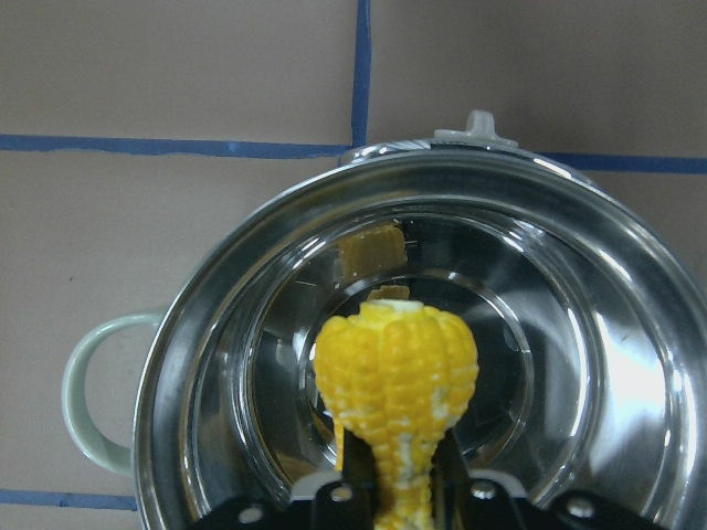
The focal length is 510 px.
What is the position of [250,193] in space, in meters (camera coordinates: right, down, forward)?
(-0.064, -0.042, 0.305)

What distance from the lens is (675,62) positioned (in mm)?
290

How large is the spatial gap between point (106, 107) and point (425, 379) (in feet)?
0.865

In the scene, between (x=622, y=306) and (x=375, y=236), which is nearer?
(x=622, y=306)

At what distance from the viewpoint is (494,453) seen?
0.286 m

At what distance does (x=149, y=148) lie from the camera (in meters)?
0.303

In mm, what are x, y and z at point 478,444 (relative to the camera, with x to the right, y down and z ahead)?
(68, 102, 288)

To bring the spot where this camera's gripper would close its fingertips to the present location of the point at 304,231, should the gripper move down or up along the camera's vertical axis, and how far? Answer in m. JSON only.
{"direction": "up", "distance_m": 0.071}

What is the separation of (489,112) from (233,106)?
14.9cm

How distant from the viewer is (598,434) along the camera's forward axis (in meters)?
0.248

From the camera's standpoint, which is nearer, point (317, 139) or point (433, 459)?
point (433, 459)

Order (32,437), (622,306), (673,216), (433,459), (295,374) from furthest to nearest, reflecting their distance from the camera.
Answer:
(32,437) > (673,216) > (295,374) > (622,306) > (433,459)

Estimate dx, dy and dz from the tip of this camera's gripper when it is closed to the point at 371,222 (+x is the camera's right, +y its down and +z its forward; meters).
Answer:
(-0.006, -0.075, 0.046)

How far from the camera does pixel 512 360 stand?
287mm

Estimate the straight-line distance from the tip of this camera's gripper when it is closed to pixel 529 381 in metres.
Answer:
0.148

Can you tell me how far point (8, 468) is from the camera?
32.8 cm

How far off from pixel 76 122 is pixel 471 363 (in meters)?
0.277

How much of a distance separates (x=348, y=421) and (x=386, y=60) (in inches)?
8.78

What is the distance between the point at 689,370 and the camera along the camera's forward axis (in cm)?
19.1

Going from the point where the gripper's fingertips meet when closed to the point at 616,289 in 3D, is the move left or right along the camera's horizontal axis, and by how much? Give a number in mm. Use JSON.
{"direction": "right", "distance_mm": 90}

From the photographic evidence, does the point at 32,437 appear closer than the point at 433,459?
No

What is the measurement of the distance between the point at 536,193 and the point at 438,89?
5.57 inches

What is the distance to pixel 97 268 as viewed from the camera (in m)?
0.312

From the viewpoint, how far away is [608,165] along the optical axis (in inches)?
11.71

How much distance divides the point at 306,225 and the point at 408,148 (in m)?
0.045

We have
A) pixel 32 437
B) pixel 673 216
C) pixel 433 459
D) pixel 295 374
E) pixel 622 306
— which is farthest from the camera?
pixel 32 437

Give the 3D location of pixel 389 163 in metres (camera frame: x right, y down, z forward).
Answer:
(0.010, -0.034, 0.173)
